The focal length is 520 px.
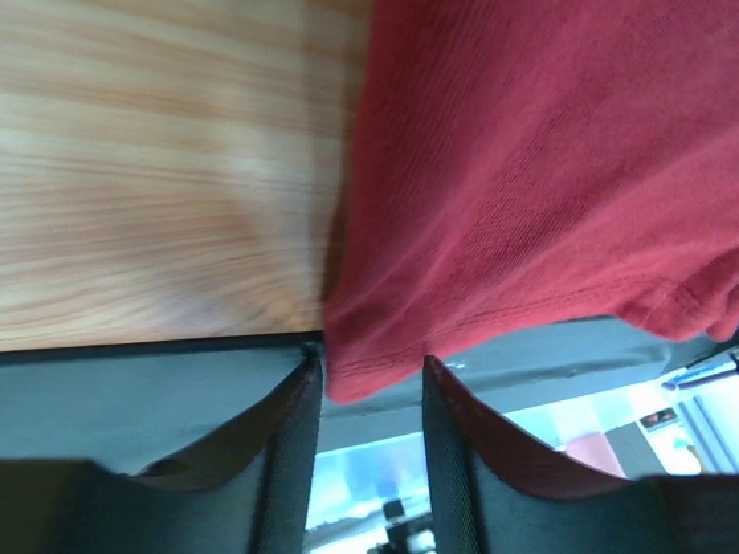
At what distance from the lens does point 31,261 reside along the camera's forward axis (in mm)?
77

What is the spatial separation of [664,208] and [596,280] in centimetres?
3.0

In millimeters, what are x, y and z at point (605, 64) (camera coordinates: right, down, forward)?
(34, -30, 74)

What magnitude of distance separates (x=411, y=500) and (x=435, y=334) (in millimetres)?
649

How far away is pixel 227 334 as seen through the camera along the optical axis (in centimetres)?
11.9

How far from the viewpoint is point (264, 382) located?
0.483ft

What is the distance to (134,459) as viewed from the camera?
6.57 inches

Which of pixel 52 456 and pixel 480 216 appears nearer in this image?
pixel 480 216

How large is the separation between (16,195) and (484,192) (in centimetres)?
7.0

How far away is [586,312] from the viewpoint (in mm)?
168

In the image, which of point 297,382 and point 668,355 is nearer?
point 297,382

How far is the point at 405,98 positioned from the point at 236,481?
0.05 metres

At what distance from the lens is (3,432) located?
0.12 metres

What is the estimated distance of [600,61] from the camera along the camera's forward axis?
7.3 centimetres

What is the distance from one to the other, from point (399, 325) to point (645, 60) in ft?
0.25

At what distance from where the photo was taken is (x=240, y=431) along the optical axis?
0.292ft

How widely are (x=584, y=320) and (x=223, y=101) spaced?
0.555ft

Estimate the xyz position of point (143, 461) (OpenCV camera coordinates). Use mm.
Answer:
(-76, 62, 171)

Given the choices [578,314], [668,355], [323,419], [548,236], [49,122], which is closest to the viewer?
[49,122]

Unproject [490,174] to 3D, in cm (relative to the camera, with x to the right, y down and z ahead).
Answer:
(2.0, -1.7, 8.7)

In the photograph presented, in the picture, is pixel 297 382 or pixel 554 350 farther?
pixel 554 350

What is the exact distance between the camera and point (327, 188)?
84mm

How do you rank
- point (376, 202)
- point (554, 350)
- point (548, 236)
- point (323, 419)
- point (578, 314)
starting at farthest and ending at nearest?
1. point (554, 350)
2. point (323, 419)
3. point (578, 314)
4. point (548, 236)
5. point (376, 202)
